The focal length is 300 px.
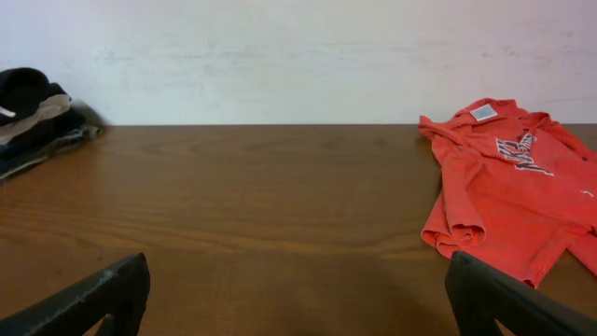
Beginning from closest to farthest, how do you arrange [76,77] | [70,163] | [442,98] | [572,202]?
1. [572,202]
2. [70,163]
3. [442,98]
4. [76,77]

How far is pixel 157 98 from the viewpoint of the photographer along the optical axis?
625mm

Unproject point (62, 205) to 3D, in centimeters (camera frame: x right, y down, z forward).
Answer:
(-32.1, 5.4, 41.3)

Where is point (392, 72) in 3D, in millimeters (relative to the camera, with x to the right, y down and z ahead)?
(178, -174, 556)

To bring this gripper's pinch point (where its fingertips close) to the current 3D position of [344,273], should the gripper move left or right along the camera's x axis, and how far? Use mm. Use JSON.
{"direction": "right", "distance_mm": 48}

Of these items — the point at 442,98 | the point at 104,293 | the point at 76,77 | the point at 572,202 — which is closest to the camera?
the point at 104,293

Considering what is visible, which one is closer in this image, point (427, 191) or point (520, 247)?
point (520, 247)

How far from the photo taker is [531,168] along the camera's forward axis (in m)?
0.416

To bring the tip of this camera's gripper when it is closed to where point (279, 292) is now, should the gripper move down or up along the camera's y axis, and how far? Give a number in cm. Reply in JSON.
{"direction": "down", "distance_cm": 8.2}

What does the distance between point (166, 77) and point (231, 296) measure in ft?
1.574

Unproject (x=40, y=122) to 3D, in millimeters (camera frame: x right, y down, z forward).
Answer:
(-445, -77, 523)

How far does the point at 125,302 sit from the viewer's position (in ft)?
0.273

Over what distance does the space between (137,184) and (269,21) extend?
34.9 cm

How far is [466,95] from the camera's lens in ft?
1.852

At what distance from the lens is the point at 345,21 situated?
51.9 centimetres

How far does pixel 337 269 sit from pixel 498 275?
240mm

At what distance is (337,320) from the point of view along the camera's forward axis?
256 mm

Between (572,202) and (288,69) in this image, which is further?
(288,69)

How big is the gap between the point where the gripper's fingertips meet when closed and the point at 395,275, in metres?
0.230

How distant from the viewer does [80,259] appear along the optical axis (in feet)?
1.073

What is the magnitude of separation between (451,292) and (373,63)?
519 mm

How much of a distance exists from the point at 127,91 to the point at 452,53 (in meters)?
0.634

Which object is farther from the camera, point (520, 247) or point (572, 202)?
point (572, 202)

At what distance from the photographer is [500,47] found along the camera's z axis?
1.697 feet

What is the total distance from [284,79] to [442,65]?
290 mm

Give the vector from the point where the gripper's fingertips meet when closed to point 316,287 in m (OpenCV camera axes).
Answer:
(0.020, 0.079, 0.189)

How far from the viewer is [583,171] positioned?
0.411m
